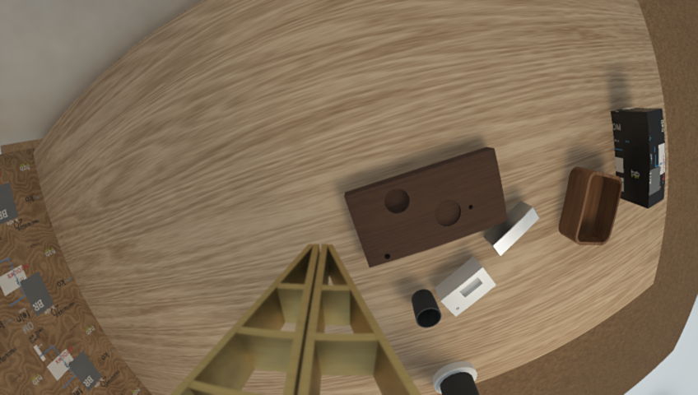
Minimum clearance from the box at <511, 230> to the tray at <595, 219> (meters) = 0.08
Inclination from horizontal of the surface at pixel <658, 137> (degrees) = 0
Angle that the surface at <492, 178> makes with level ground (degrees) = 0
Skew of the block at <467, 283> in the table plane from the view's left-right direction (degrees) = 43
